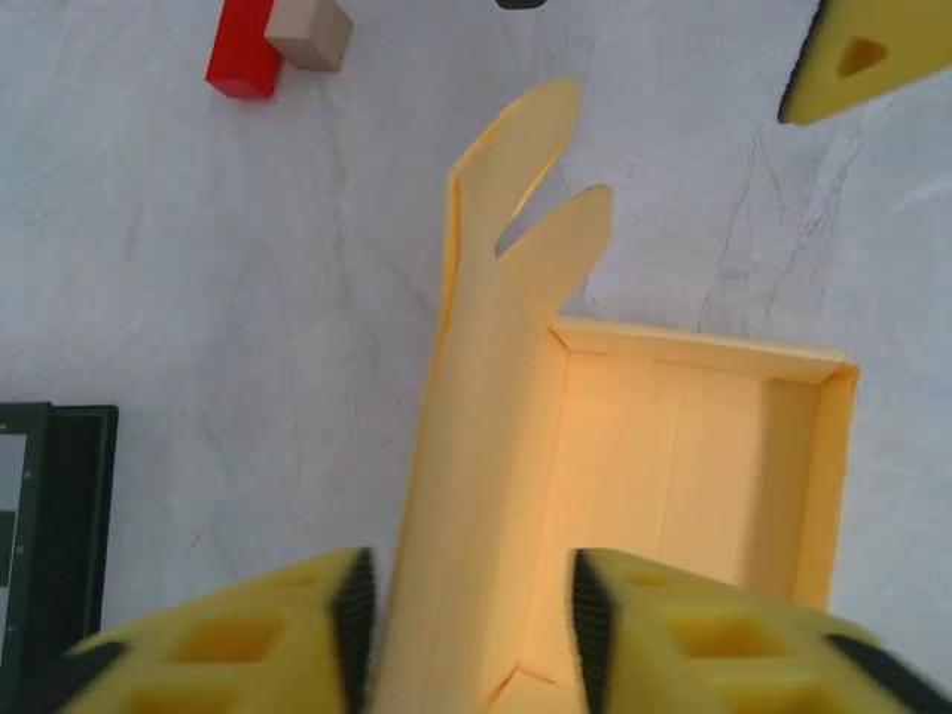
<question>Which side should I shove the paper box at pixel x=682, y=449 from, left or right, so it slides out of the frame across the closer side edge?</question>
<answer>Left.</answer>
<question>Would moving the gripper right in the camera's view bring it closer to the wooden cube at pixel x=308, y=30?</question>
<answer>No.</answer>
<question>To drop the paper box at pixel x=682, y=449 out of the shot soonest, which way should the camera pan, left or right?</question>
<answer>Left.</answer>
